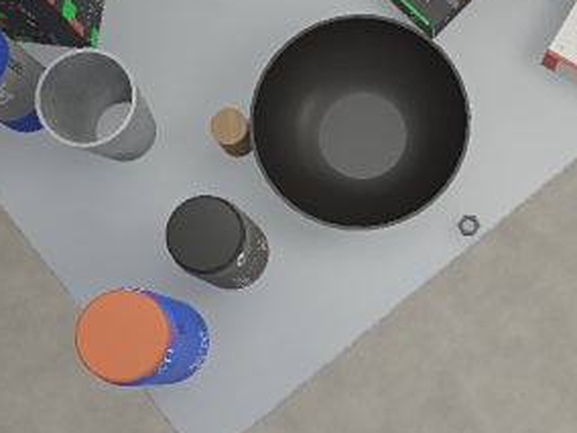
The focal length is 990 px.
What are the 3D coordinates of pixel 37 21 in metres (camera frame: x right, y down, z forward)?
(-0.200, -0.156, 0.823)

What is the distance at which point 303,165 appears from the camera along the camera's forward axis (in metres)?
0.83

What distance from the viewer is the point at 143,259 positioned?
84.7 centimetres

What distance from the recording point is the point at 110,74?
80.7 cm

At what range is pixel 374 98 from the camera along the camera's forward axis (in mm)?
841

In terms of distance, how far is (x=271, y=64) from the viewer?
80.5 centimetres

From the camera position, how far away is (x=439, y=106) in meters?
0.81

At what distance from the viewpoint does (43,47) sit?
0.89 m

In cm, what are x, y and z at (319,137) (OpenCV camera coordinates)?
(2.7, -6.7, 84.2)

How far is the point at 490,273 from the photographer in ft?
5.06

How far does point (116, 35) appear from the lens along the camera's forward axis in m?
0.88
